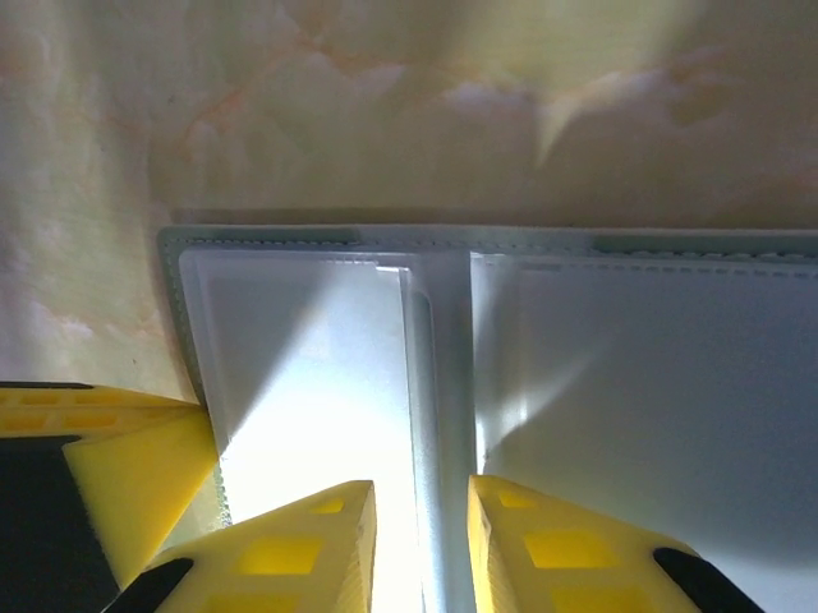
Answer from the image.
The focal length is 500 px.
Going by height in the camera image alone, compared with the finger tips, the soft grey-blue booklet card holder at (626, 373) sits higher.
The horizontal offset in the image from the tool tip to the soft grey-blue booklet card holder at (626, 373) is 3.2 centimeters to the right.
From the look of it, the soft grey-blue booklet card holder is 7.8 centimeters from the camera.
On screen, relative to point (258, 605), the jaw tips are higher.
